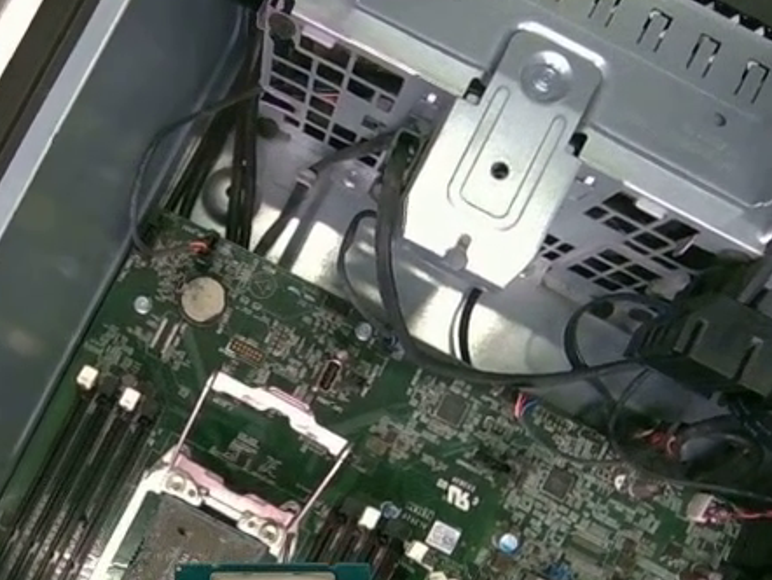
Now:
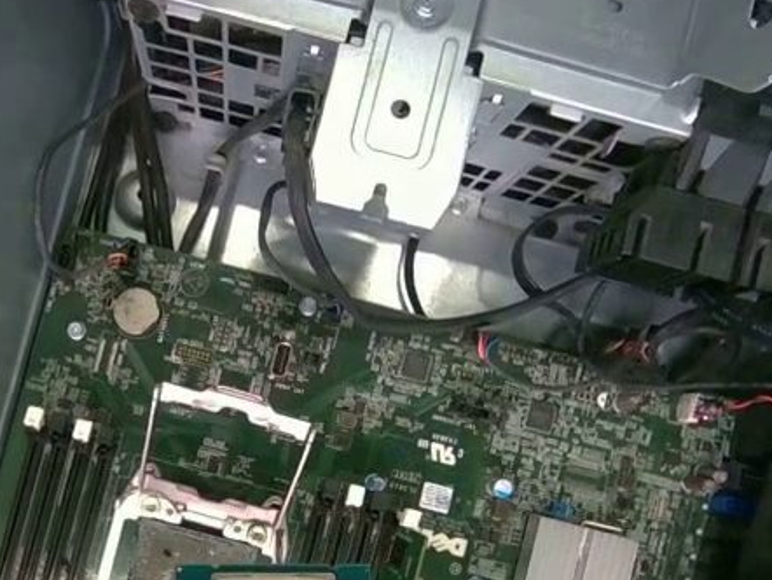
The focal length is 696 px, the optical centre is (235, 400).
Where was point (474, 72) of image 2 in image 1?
[575, 152]
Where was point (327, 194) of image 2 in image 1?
[414, 234]
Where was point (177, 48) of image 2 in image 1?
[300, 65]
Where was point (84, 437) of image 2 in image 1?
[130, 406]
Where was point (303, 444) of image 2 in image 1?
[334, 459]
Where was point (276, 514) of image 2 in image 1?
[292, 518]
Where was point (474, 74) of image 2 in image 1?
[574, 153]
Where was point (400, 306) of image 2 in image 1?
[449, 350]
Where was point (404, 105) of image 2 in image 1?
[503, 167]
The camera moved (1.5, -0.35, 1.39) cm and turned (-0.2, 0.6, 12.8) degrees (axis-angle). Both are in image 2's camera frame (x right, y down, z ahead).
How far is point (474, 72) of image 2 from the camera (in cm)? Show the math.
In image 1: (575, 152)
Lens distortion: small
Corrected for the turn = (575, 152) rotated by (0.2, -0.6, -12.8) degrees = (503, 82)
Shift in x = 503 - 474 = 29 px
Pixels from centre = 503 - 235 = 268 px
Depth = (focal length * move right - pixels from centre * move ahead) / shift = (696 * 1.5 - 268 * 1.39) / 29 = (1044 - 372.52) / 29 = 671.48 / 29 = 23.2 cm
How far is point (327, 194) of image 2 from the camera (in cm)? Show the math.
In image 1: (414, 234)
Lens distortion: small
Corrected for the turn = (414, 234) rotated by (0.2, -0.6, -12.8) degrees = (365, 197)
Shift in x = 365 - 327 = 38 px
Pixels from centre = 365 - 235 = 130 px
Depth = (focal length * move right - pixels from centre * move ahead) / shift = (696 * 1.5 - 130 * 1.39) / 38 = (1044 - 180.7) / 38 = 863.3 / 38 = 22.7 cm
